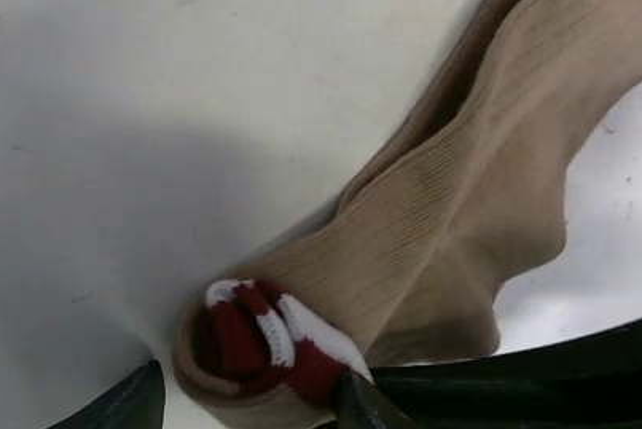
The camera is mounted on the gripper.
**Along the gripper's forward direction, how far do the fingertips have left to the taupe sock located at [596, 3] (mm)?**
66

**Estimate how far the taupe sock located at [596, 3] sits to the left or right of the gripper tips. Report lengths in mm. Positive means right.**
81

